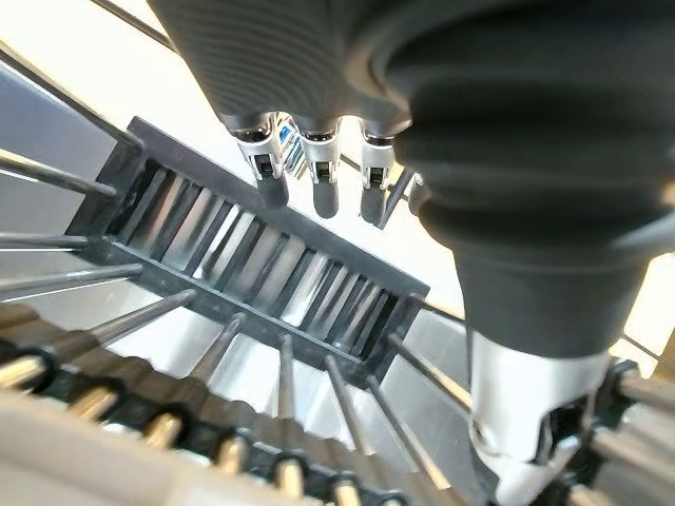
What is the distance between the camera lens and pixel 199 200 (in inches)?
7.85

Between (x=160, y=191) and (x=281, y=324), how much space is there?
0.106m

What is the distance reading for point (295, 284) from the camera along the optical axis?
217 mm

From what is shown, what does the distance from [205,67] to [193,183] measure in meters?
0.135

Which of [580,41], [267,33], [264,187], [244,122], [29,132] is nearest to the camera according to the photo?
[580,41]

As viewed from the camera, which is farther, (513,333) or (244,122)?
(244,122)

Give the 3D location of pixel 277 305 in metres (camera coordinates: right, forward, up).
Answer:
(-0.043, 0.213, -0.021)

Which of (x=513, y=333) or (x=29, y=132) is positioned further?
(x=29, y=132)

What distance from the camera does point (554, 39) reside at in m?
0.040

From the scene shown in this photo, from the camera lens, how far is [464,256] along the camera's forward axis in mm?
62

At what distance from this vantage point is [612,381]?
0.083 meters

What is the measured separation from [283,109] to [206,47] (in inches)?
0.85

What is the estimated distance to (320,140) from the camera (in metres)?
0.142

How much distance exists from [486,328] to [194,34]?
3.31 inches

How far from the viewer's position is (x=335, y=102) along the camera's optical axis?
82mm

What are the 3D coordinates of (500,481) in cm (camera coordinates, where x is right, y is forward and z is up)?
(4.0, 8.5, -5.3)

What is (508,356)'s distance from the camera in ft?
0.224

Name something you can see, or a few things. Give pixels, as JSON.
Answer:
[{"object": "drying rack", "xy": [264, 274]}]
